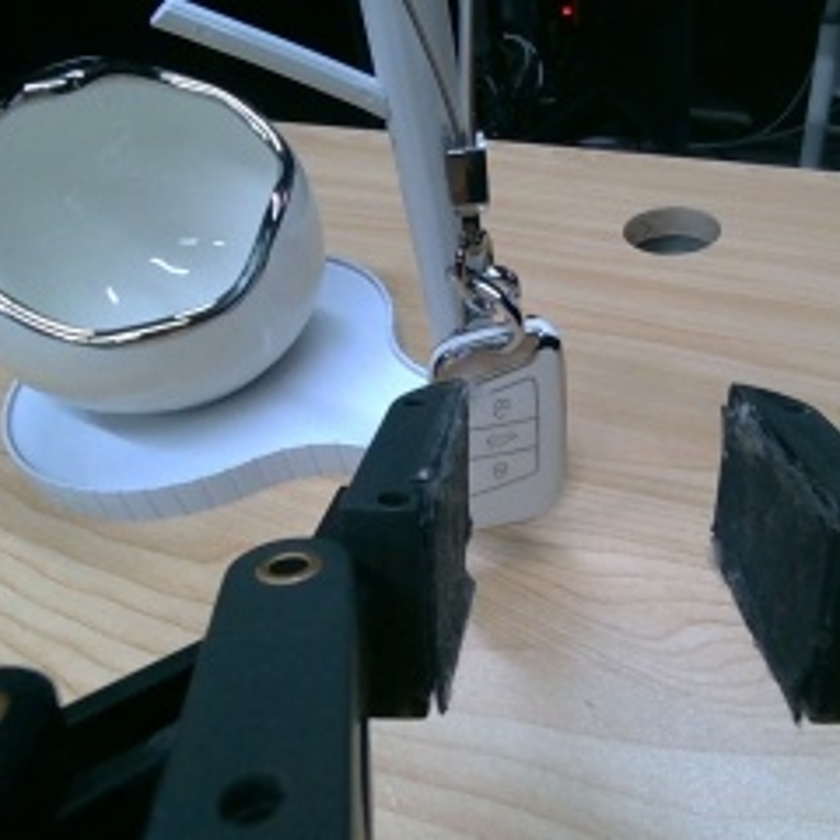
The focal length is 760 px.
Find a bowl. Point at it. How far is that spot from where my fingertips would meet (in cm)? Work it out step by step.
Where the fingertips would meet: at (594, 464), depth ≈ 11.2 cm
Bowl: at (124, 236), depth ≈ 31.9 cm
Forward = object depth - fingertip depth = 31.9 - 11.2 = 20.7 cm
Right of the fingertips ≈ -18.1 cm
Down from the fingertips ≈ -8.4 cm
Distance = √(forward² + right² + down²) = √(20.7² + (-18.1)² + (-8.4)²) = 28.8 cm
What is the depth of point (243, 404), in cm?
30.5
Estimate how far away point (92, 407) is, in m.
0.275
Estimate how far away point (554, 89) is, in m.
1.817
